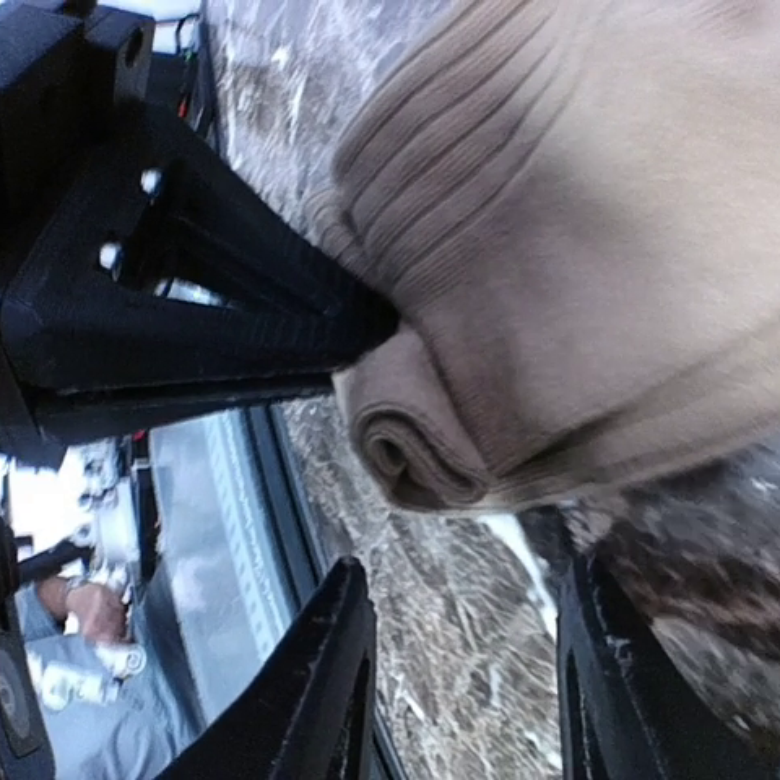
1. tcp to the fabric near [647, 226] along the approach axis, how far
Still 2.3 centimetres.
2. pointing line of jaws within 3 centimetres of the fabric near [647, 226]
no
